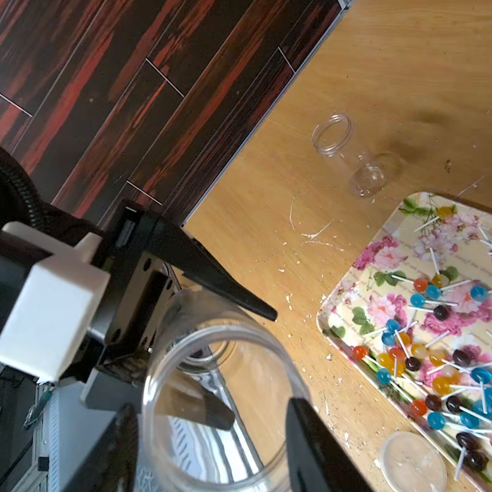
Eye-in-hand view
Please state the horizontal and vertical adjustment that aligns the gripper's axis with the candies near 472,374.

right: 10 in, down: 6 in

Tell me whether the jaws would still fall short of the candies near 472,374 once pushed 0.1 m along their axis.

yep

